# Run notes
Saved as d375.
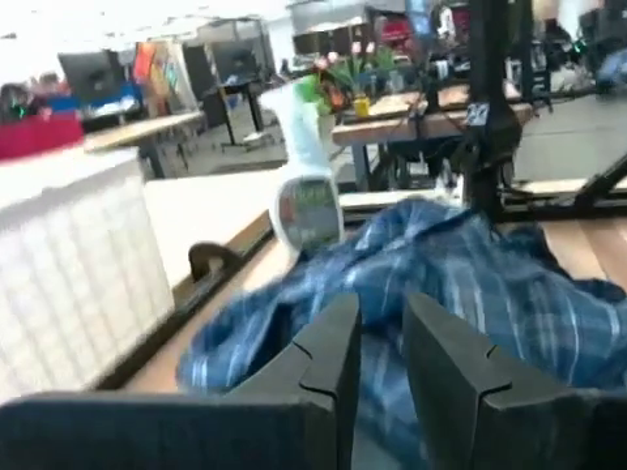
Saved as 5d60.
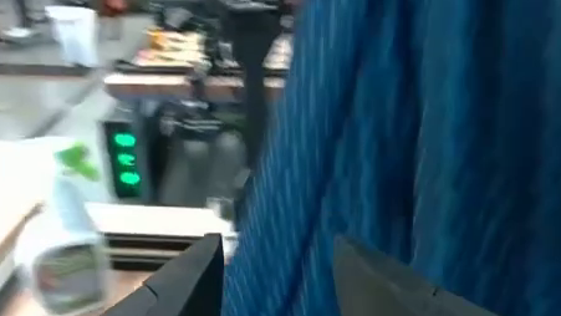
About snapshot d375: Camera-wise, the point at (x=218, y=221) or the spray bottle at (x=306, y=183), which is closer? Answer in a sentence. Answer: The spray bottle at (x=306, y=183) is nearer.
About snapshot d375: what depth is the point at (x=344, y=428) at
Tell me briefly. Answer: Maybe 6.3 centimetres.
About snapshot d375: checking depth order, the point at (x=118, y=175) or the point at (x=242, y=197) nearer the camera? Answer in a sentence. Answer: That would be the point at (x=118, y=175).
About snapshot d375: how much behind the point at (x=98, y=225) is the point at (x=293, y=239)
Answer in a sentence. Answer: It's 17.5 centimetres deeper.
